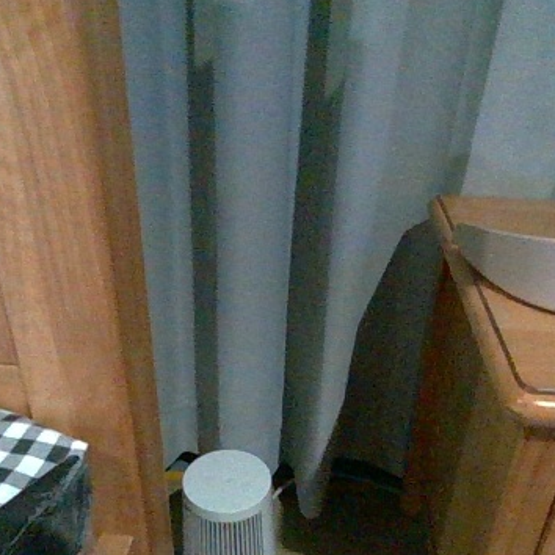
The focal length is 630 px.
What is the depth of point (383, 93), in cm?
62.6
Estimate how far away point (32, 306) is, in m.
0.332
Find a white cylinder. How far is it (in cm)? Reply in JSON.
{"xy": [231, 533], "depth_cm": 76.3}
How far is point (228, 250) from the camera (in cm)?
74.8
